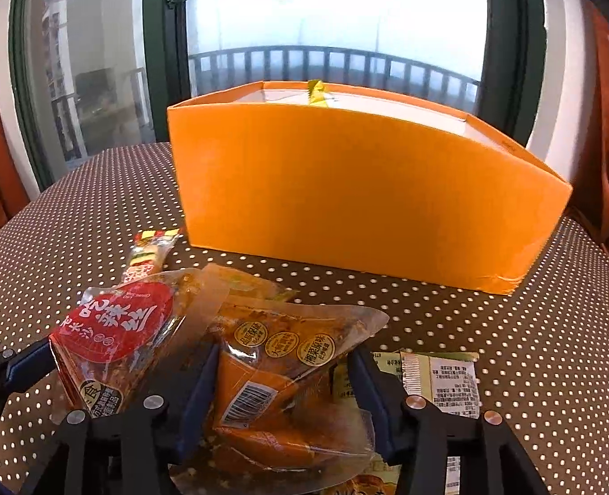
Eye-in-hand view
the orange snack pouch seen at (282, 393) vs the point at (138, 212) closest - The orange snack pouch seen at (282, 393).
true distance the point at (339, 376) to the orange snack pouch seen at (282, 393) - 0.030 m.
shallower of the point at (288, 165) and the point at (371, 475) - The point at (371, 475).
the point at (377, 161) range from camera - 0.153 m.
